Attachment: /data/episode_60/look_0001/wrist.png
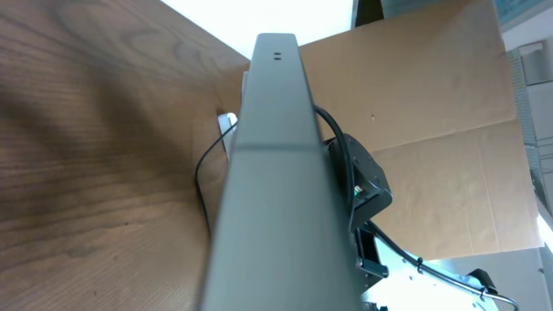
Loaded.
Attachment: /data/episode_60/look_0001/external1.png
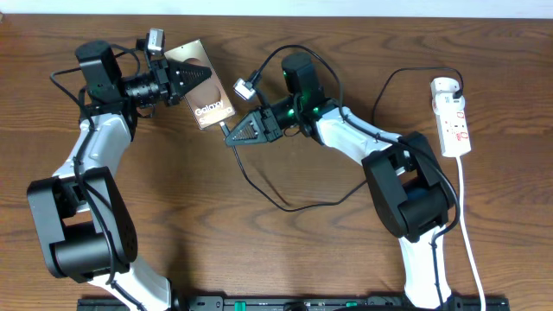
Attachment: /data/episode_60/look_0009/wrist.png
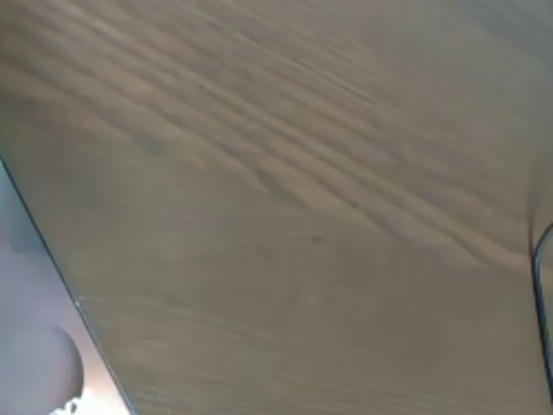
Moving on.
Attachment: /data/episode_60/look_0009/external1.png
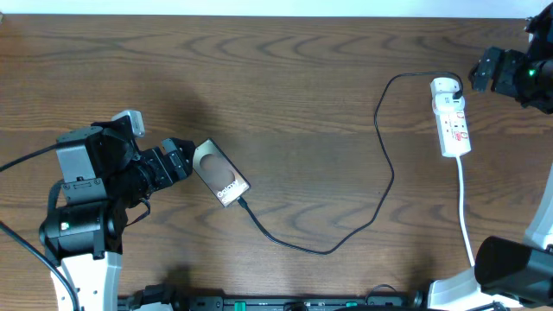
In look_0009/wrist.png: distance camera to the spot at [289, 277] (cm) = 41.5
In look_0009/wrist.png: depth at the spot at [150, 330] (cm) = 35.3
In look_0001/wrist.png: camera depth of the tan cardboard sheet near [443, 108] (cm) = 93.5
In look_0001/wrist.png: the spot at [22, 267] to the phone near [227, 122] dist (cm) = 46.4
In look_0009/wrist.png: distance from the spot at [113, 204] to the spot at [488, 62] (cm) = 35.0
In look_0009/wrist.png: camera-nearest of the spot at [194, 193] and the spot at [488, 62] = spot at [194, 193]
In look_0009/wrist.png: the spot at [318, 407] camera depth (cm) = 41.0
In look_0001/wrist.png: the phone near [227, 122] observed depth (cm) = 65.5
